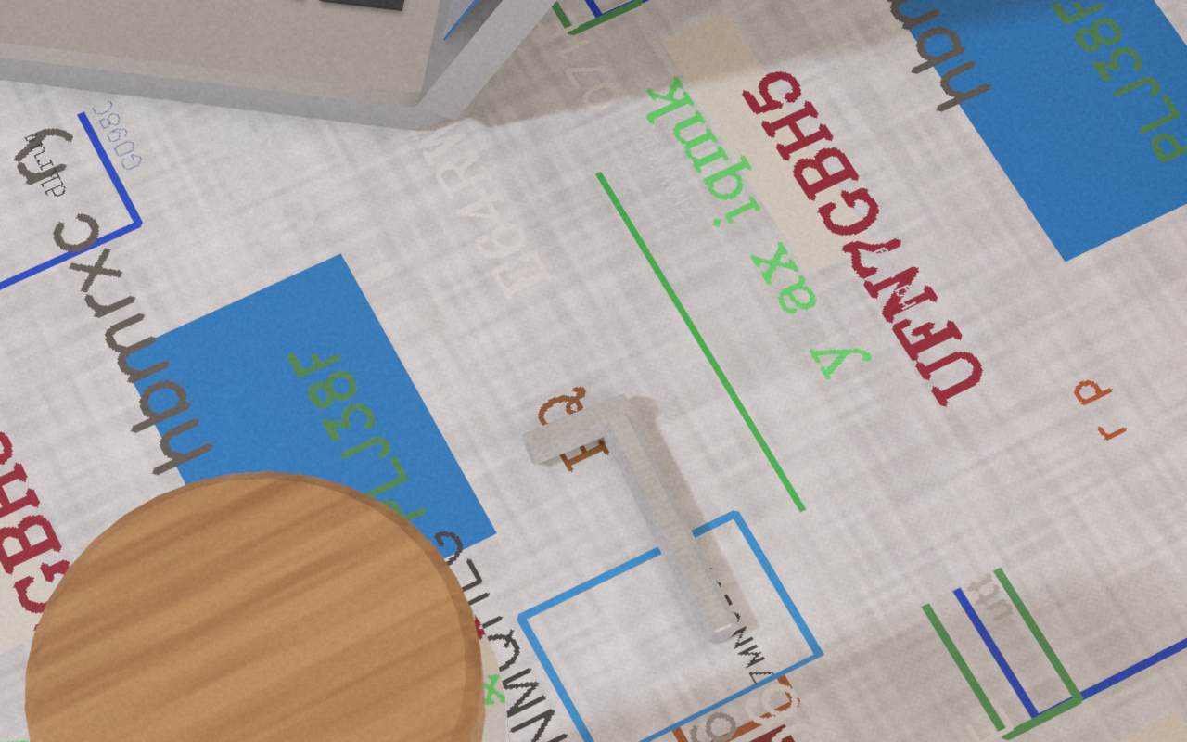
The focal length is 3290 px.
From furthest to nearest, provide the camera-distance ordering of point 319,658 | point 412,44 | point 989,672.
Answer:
point 412,44, point 989,672, point 319,658

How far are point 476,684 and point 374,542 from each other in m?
0.024

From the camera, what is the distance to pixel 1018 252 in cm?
61.3

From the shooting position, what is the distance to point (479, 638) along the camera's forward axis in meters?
0.443

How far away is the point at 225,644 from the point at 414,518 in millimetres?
168

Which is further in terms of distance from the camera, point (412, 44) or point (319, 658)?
point (412, 44)

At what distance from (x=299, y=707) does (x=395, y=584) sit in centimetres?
2.1

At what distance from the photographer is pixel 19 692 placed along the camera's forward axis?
1.890ft

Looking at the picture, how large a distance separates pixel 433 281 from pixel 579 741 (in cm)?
9.5

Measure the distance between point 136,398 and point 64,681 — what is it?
0.607ft

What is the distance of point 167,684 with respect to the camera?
421mm

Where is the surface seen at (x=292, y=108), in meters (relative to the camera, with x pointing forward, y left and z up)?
(0.625, 0.057, 0.050)

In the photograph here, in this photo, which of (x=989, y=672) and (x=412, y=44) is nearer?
(x=989, y=672)

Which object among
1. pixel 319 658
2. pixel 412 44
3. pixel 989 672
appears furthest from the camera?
pixel 412 44

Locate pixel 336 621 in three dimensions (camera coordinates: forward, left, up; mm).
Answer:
(424, 33, -32)

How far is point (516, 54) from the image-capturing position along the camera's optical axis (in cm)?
63.5

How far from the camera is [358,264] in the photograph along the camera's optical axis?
24.18 inches

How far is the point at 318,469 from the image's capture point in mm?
595

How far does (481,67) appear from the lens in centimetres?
60.1

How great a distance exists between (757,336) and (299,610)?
0.646 feet

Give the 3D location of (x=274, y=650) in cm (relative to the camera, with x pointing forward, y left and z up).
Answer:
(42.3, 4.1, -3.6)

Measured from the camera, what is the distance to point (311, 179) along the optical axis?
62.3cm
